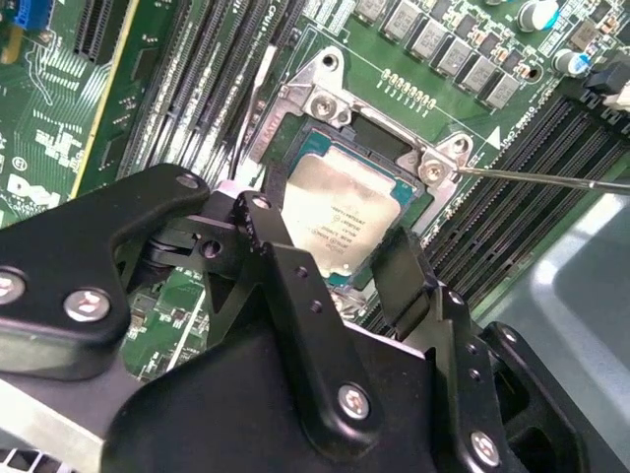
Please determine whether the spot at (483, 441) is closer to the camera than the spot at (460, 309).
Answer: yes
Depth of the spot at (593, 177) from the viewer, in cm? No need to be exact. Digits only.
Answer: 15
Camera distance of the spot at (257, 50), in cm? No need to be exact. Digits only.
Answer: 13
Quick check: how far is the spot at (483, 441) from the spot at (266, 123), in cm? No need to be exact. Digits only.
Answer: 11
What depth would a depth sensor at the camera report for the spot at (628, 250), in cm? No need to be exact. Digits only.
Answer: 14
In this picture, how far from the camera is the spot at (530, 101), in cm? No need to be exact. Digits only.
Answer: 14
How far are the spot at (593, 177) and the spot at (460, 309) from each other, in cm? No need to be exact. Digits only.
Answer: 9
